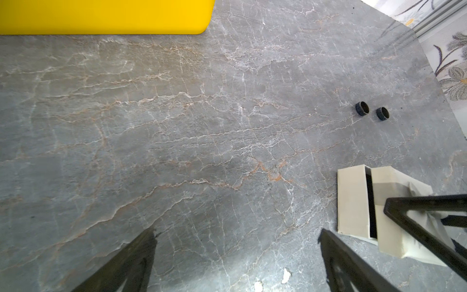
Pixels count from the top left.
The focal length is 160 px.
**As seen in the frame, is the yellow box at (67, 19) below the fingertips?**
no

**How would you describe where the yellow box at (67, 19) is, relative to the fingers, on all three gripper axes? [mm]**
left: 131, then up: 111, then forward: 91

